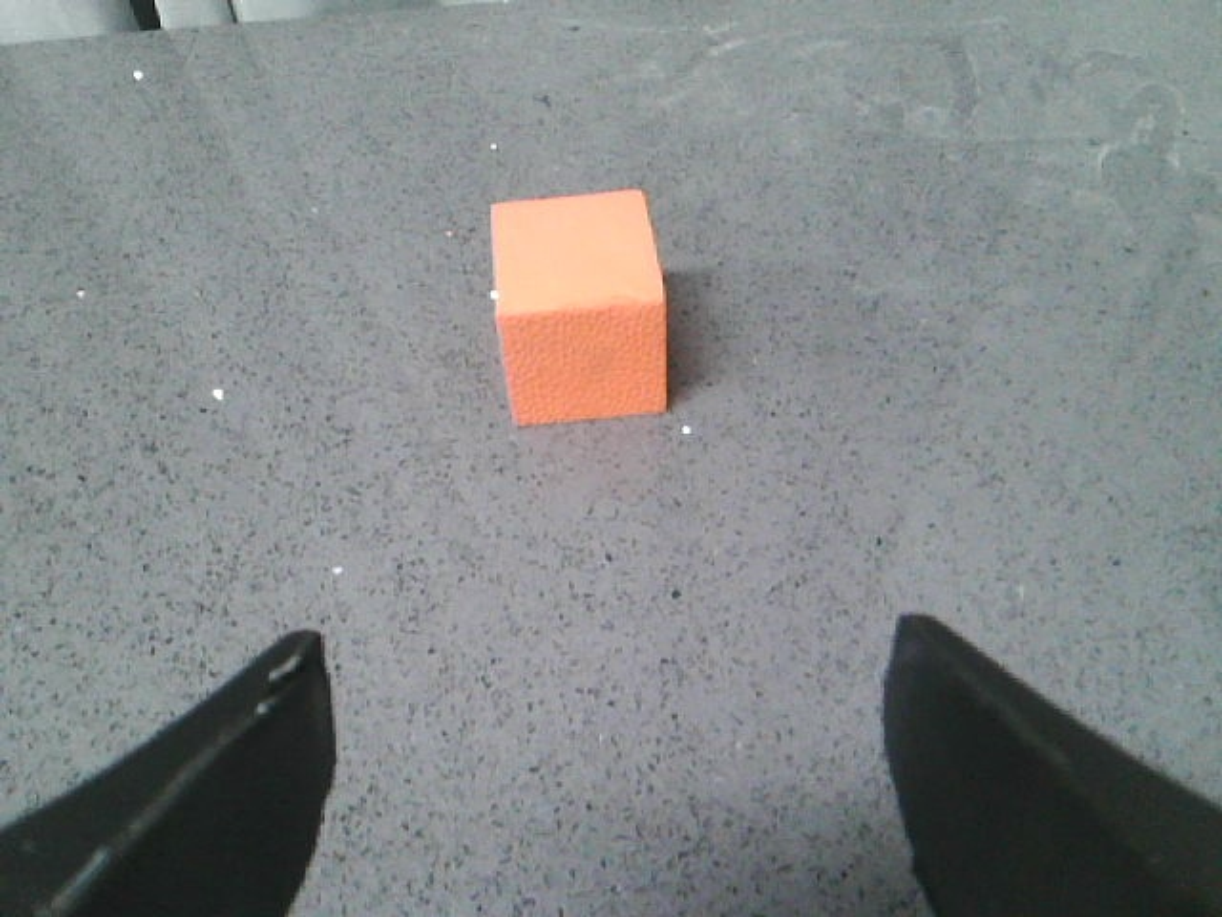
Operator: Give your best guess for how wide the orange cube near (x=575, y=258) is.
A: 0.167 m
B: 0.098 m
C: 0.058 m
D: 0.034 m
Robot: C: 0.058 m
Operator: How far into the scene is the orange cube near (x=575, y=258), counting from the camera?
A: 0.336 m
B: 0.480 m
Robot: A: 0.336 m
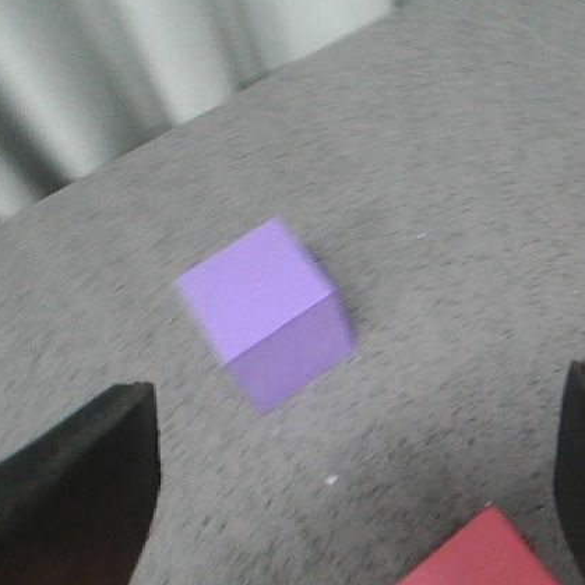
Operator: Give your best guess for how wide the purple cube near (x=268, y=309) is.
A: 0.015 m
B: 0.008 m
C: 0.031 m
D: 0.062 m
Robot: D: 0.062 m
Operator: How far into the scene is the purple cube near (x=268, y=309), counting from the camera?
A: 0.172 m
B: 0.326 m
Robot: B: 0.326 m
